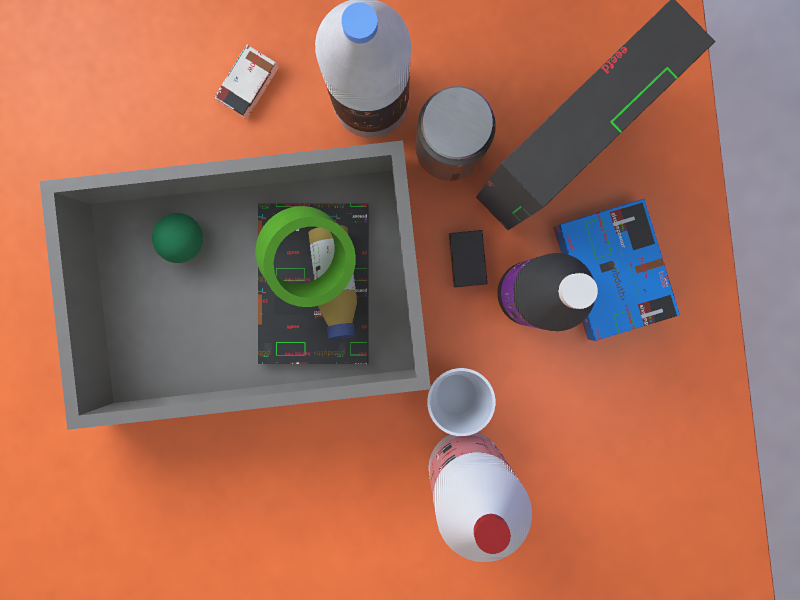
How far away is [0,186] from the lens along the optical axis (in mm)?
1082

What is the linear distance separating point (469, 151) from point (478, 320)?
23.1cm

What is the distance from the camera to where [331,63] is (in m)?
0.832

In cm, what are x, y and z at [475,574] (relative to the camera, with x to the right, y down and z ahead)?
(8.8, 32.1, 108.2)

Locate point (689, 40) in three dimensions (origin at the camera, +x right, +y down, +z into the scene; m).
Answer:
(0.254, -0.228, 0.812)

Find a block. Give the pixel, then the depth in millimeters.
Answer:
(468,258), 1061 millimeters

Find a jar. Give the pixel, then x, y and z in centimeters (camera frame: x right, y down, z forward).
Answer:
(454, 132), at (5.5, -16.8, 93.1)

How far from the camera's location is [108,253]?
107.9 cm

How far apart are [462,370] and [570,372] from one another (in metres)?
0.160

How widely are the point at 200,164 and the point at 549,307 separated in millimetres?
391

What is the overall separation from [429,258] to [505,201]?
0.543 ft

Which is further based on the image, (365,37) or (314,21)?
(314,21)

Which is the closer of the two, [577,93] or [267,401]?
[577,93]

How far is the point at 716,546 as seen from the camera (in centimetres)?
108.2

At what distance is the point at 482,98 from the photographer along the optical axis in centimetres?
93.1

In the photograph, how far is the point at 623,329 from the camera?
3.406 feet

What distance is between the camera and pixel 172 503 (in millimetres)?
1082

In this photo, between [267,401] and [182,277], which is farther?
[182,277]

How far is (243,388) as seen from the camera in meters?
1.079
